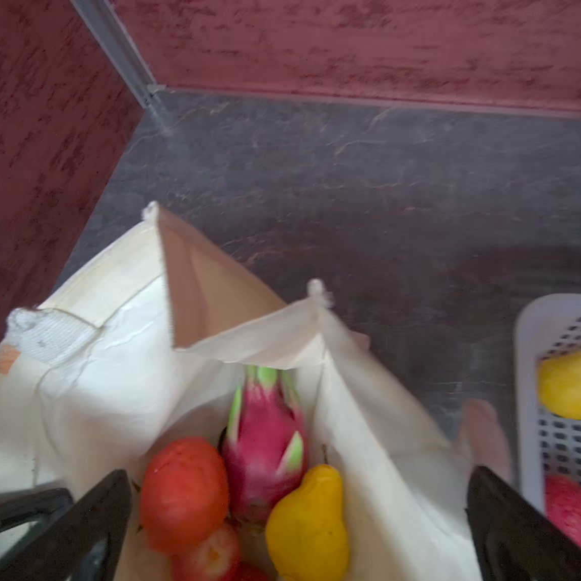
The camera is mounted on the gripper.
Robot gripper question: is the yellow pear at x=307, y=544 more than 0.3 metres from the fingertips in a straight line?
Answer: No.
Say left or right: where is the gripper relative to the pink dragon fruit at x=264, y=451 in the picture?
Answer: Right.
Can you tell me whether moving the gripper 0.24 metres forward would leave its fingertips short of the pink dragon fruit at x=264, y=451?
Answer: No.
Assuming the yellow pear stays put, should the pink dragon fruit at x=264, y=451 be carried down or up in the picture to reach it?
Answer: Down.
